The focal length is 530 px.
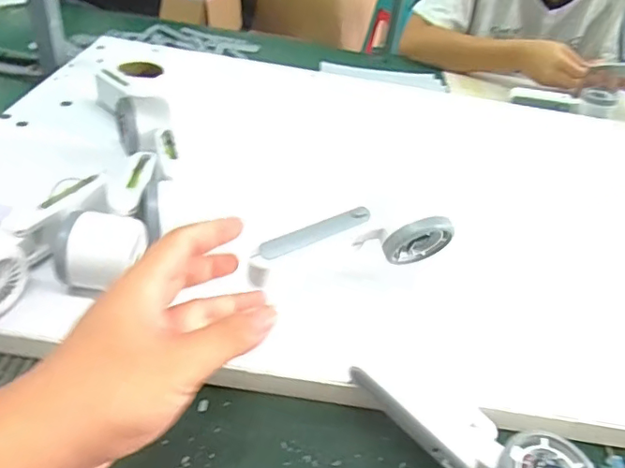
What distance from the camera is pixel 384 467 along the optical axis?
1.198 feet

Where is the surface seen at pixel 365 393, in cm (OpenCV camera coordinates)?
(3.8, 11.3, 37.4)

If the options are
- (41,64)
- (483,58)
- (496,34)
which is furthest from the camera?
(496,34)

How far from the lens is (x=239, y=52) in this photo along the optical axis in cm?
96.8

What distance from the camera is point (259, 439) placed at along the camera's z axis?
0.37m

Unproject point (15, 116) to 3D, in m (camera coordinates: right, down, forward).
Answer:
(-0.350, -0.138, 0.620)

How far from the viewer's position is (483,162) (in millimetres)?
846

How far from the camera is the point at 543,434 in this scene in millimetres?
341

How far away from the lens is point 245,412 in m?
0.38

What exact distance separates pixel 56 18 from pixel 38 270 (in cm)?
49.0

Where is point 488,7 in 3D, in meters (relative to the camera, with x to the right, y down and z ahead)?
(0.360, -0.463, 1.077)

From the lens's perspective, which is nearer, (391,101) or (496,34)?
(391,101)

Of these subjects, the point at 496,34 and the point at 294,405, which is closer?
the point at 294,405

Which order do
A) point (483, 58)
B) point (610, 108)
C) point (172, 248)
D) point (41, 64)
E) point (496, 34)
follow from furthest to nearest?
point (496, 34), point (483, 58), point (610, 108), point (41, 64), point (172, 248)

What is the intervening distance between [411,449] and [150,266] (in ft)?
0.76

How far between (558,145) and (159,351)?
2.604 ft

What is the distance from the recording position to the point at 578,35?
111.2 cm

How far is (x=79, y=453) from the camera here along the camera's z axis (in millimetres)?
225

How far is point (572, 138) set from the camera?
85.1cm

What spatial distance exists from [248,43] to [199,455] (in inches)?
32.45

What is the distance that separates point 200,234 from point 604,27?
1.13 meters

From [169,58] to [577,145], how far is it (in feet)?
2.20

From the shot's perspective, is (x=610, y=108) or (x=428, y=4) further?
(x=428, y=4)
